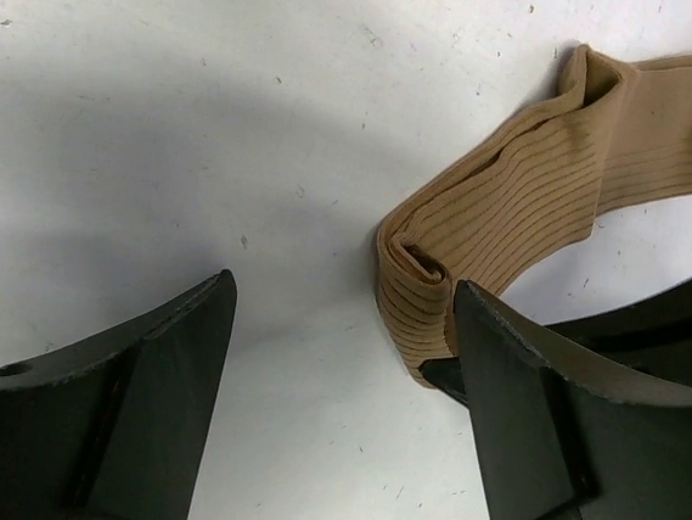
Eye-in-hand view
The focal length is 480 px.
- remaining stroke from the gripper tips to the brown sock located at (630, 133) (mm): 117
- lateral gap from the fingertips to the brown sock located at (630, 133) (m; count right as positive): +0.144
